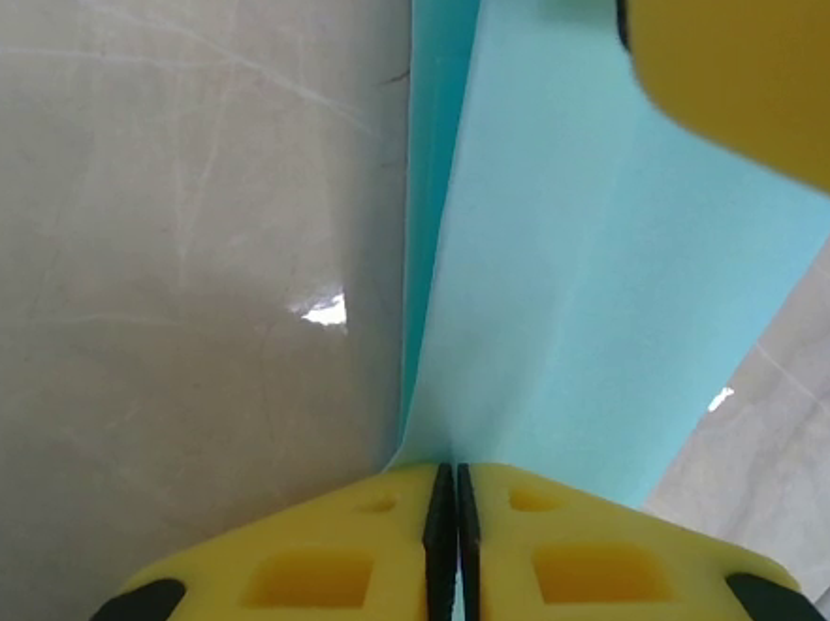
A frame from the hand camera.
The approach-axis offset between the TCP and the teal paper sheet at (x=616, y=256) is 2 centimeters.
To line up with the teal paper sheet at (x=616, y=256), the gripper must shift right.
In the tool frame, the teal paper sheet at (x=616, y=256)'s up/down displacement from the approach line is 2 centimeters up.
